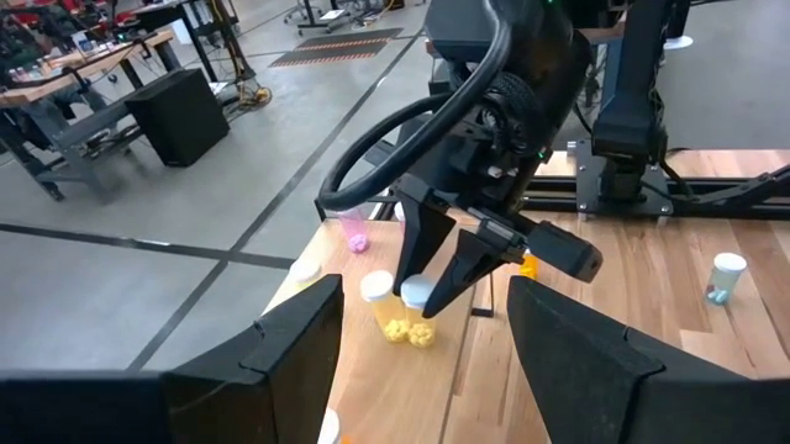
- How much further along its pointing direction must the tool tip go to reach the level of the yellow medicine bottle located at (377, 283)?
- 176 mm
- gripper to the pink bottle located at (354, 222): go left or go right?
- left
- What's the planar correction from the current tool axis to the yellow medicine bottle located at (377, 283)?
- left 26 mm and down 91 mm
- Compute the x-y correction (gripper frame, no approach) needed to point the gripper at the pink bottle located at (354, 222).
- left 55 mm and down 83 mm
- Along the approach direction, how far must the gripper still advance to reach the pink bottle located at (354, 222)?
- 293 mm
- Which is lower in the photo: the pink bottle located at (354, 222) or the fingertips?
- the fingertips
